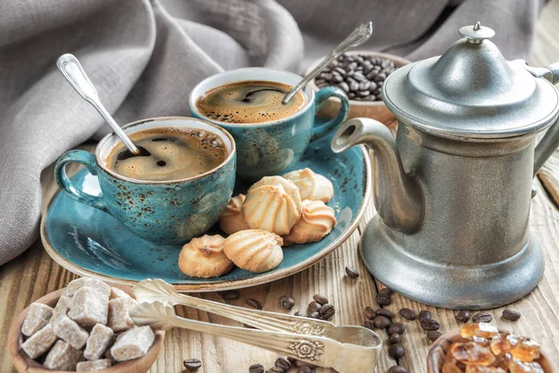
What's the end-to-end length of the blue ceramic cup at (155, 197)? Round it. 0.10 m
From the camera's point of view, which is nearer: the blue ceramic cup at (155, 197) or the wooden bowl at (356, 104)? the blue ceramic cup
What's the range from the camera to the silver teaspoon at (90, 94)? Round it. 0.64 m
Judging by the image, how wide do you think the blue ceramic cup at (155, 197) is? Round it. 0.07 m
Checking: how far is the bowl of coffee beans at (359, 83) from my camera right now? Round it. 0.78 m
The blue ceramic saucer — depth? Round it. 0.62 m
